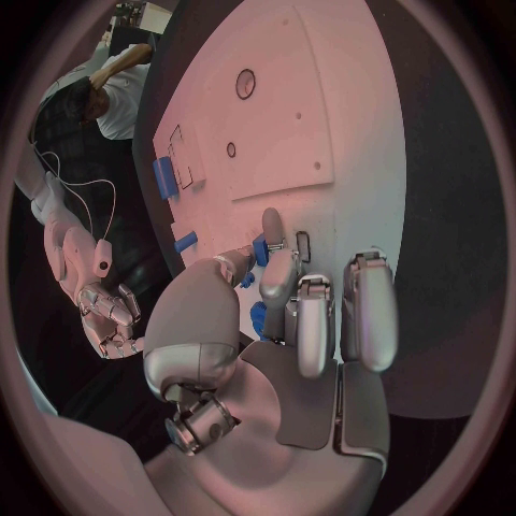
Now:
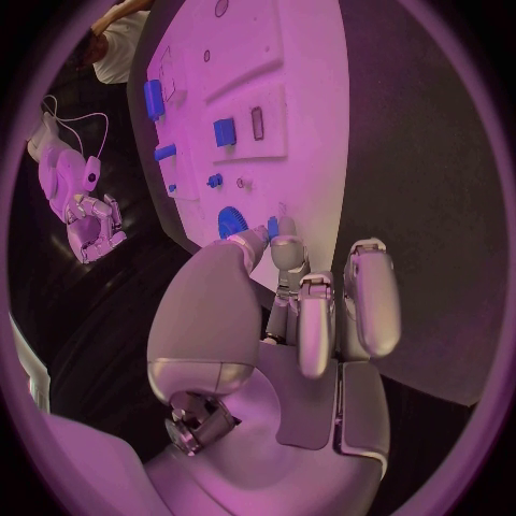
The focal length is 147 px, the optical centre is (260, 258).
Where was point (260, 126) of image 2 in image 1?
[307, 250]
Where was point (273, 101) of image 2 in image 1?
[323, 228]
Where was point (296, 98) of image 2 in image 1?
[347, 226]
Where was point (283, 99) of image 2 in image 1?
[333, 226]
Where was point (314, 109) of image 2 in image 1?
[366, 240]
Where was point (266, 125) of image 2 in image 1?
[313, 250]
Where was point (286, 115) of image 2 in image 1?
[335, 241]
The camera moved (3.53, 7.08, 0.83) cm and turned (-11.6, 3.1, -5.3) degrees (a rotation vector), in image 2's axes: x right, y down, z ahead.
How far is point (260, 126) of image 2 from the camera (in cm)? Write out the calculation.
Match in image 1: (307, 250)
Lens distortion: too large to triangulate
Estimated depth ~ 11.5 cm
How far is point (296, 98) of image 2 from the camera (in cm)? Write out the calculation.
Match in image 1: (347, 226)
Lens distortion: too large to triangulate
Estimated depth ~ 9.1 cm
